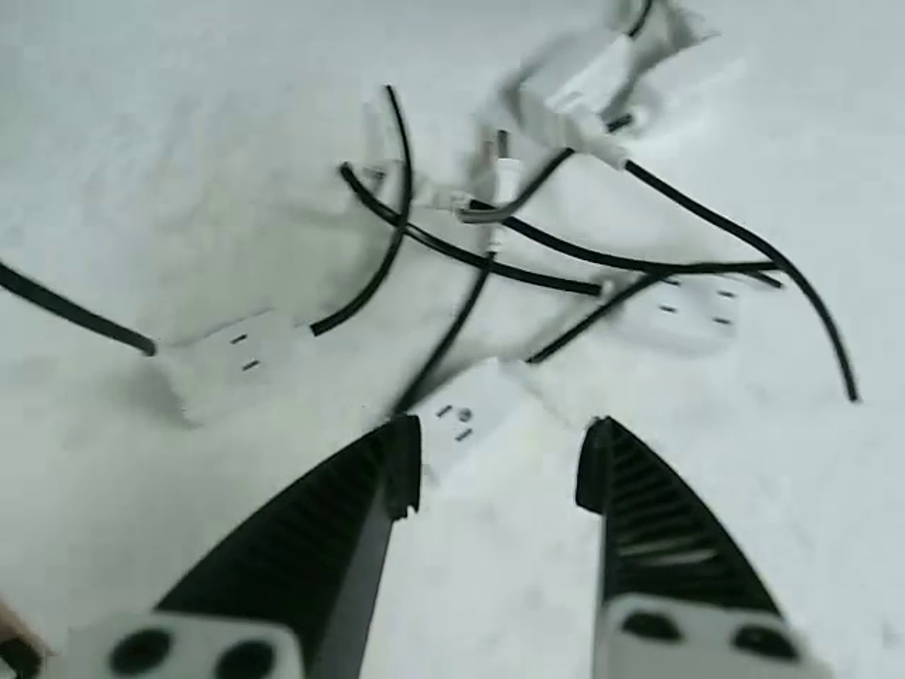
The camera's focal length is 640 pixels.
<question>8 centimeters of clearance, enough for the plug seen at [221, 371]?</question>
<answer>yes</answer>
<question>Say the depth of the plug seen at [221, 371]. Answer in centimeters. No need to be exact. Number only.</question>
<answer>26</answer>
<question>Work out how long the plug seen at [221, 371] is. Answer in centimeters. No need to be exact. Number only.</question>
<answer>6</answer>
